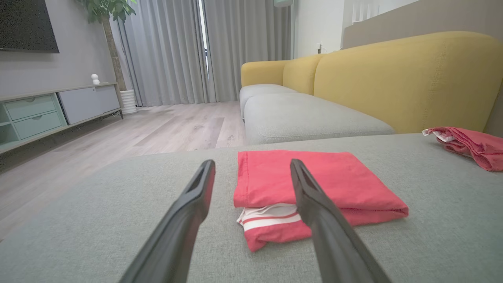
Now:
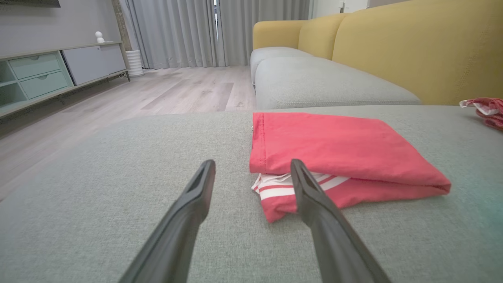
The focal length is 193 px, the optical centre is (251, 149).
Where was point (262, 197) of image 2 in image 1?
[245, 229]
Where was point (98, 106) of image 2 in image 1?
[90, 144]
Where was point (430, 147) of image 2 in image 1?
[394, 175]
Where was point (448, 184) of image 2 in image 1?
[406, 208]
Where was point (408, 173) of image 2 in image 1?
[369, 200]
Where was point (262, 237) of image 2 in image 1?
[246, 265]
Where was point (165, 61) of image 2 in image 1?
[158, 99]
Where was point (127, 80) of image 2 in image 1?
[120, 118]
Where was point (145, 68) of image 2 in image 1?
[139, 106]
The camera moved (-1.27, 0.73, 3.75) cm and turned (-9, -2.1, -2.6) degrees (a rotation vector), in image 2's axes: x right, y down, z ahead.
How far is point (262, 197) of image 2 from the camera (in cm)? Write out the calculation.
Same point in image 1: (245, 229)
Lens distortion: small
With the camera's turn undone = (245, 229) rotated by (9, 2.1, 2.6) degrees = (249, 195)
Shift in x = 249 - 262 = -13 px
Pixels from centre = 249 - 251 = -2 px
Depth = (focal length * move right - pixels from centre * move ahead) / shift = (193 * (-1.27) - (-2) * 3.75) / (-13) = (-245.11 - (-7.5)) / (-13) = -237.61 / (-13) = 18.3 cm
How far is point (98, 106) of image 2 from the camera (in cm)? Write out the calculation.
Same point in image 1: (90, 144)
Lens distortion: small
With the camera's turn undone = (90, 144) rotated by (9, 2.1, 2.6) degrees = (100, 107)
Shift in x = 100 - 98 = 2 px, too small to triangulate
Depth by eye ≈ 168.1 cm
